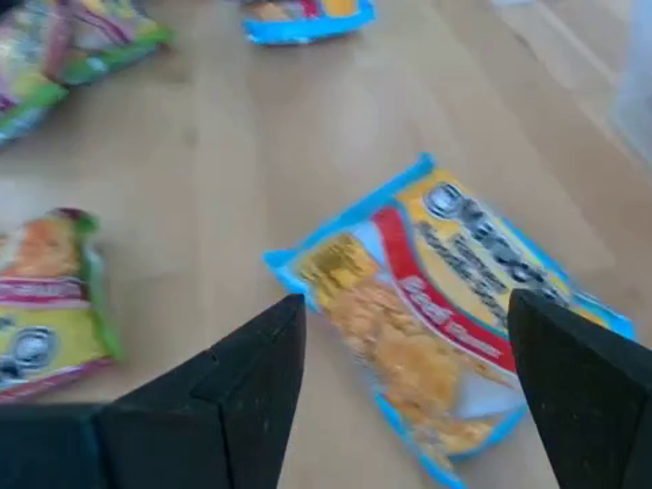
the blue-edged yellow-orange packet at (451,313) depth along approach from fingertips ... 81mm
left or right from the gripper to the blue-edged yellow-orange packet at (451,313) ... right
